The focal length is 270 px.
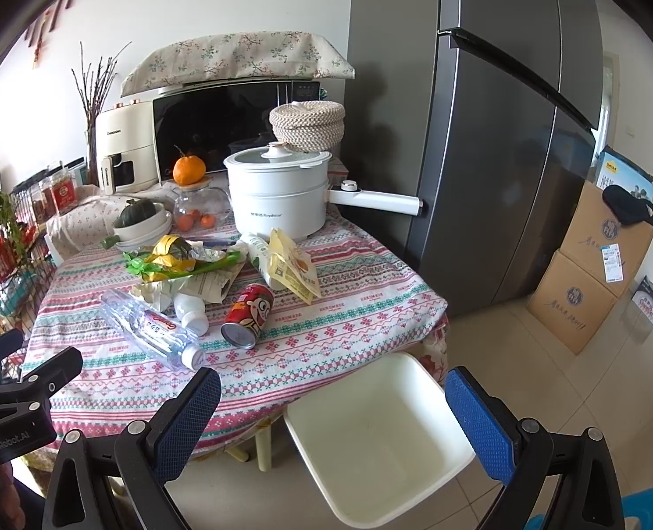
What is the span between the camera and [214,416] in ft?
0.85

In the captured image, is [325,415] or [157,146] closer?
[325,415]

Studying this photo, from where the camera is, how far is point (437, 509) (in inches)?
13.70

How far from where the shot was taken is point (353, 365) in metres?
0.33

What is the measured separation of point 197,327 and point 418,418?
1.249 feet

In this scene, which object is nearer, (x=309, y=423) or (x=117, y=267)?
(x=309, y=423)

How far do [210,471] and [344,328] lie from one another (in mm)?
445

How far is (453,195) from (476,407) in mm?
552

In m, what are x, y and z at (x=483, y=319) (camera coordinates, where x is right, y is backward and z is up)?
(0.561, -0.838, -0.184)

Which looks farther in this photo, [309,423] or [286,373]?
[309,423]

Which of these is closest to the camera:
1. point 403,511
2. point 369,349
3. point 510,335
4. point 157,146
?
point 403,511

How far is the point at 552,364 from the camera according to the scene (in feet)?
2.15

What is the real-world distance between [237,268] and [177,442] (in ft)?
1.36

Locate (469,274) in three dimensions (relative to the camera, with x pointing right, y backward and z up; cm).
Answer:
(41.3, -70.6, -2.1)

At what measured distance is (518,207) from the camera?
62.2 centimetres

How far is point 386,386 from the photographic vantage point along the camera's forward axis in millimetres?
419

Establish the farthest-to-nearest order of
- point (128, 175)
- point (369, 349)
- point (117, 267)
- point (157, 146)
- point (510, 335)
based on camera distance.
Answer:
point (510, 335) → point (128, 175) → point (157, 146) → point (117, 267) → point (369, 349)

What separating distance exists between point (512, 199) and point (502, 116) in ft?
0.79

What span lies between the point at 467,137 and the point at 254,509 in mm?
879

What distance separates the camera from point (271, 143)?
543 millimetres

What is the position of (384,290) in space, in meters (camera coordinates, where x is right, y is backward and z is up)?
(0.100, -0.455, -0.043)

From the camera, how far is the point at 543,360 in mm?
672

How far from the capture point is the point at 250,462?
0.45 meters
